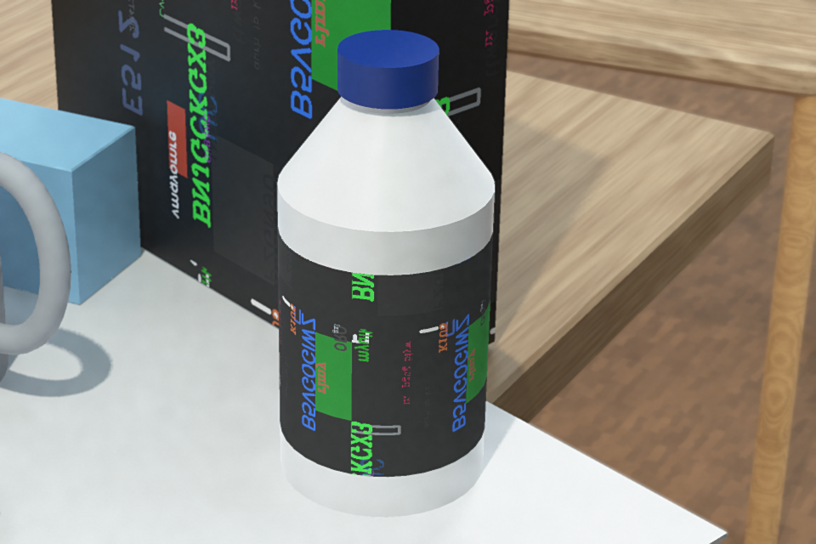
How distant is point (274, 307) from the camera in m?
0.762

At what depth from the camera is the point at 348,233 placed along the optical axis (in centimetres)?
61.7

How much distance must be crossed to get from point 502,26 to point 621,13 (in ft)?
3.322

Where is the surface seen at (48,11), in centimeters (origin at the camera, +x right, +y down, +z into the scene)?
(-17.8, -12.9, 104.8)

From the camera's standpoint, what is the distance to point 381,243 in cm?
61.7

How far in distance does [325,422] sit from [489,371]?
0.109 meters

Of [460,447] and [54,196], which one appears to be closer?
[460,447]

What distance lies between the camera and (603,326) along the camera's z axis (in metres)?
0.807

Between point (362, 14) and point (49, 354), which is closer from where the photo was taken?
point (362, 14)

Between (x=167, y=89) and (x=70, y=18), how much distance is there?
0.205 feet

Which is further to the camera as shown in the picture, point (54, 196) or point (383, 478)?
point (54, 196)

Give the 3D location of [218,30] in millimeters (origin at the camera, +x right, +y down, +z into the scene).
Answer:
(-66, -84, 736)

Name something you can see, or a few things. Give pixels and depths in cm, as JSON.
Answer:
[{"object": "bottle", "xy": [384, 291], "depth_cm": 62.4}]

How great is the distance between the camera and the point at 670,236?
2.784ft

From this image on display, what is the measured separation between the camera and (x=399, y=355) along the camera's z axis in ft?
2.083

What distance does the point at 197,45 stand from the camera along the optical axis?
0.748 metres

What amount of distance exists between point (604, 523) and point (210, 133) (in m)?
0.209

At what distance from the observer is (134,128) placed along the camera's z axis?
0.788 m
